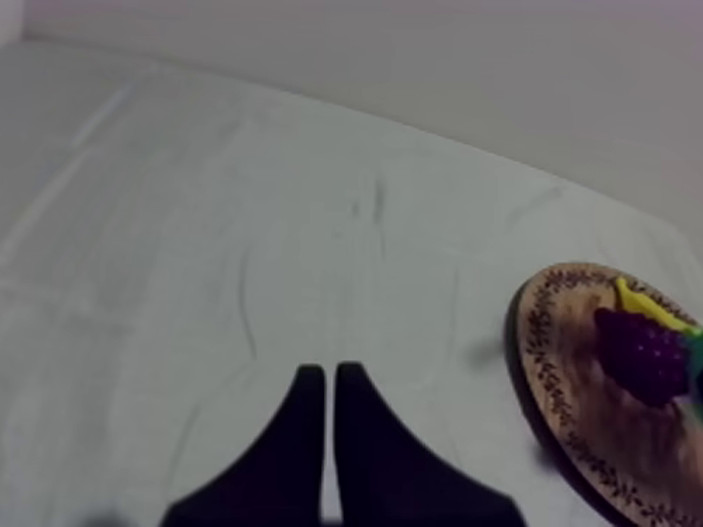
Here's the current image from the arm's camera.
distance the point at <70, 393> and the point at <556, 160>
Answer in centimetres. Reply in plain English. ~64.9 cm
distance the point at <623, 121> and the point at <277, 495>
Answer in centimetres. Reply in plain English. ~73.8 cm
distance the point at <462, 257> and the point at <10, 124>
Answer in centimetres. Reply in plain English. ~45.7 cm
Depth to the point at <556, 160>, please. Answer in centimetres. Reply in plain English. Depth: 70.0 cm.
Which is farther out, the point at <623, 121> or the point at <277, 495>? Reply in plain English. The point at <623, 121> is deeper.
